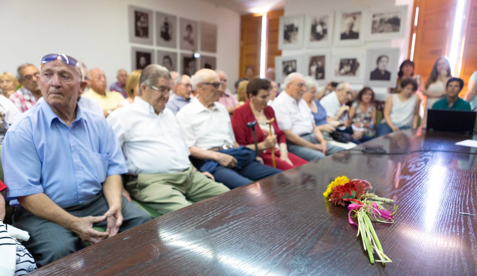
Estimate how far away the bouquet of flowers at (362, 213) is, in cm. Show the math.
Endpoints: (333, 180), (391, 262)
Real size ≈ 36.1 cm
Size in the image = √((391 - 333)² + (262 - 180)²) = 100 px
Focal length ≈ 320 px
Distance = focal length × real size / size in the image = 320 × 36.1 / 100 = 115.5 cm
